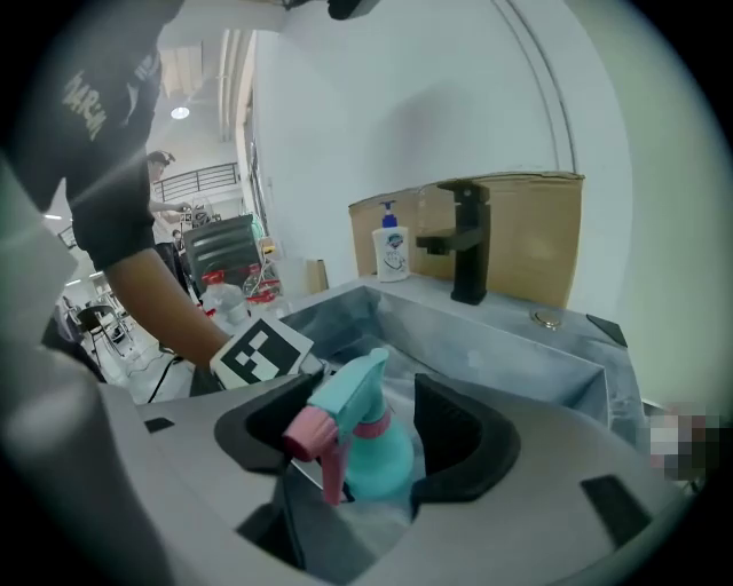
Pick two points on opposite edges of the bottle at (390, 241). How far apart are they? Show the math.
True size ~ 7.4 cm
Edge pixels: (373, 241), (408, 241)
Size in the image = 408 - 373 = 35 px
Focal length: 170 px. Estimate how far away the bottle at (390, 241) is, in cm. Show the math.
Distance from the camera = focal length * true size / size in the image = 170 * 7.4 / 35 = 35.9 cm
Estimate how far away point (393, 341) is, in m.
0.38
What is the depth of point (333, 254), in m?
0.82
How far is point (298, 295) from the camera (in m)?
1.11
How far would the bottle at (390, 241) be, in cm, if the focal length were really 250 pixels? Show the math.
Distance from the camera = focal length * true size / size in the image = 250 * 7.4 / 35 = 52.9 cm
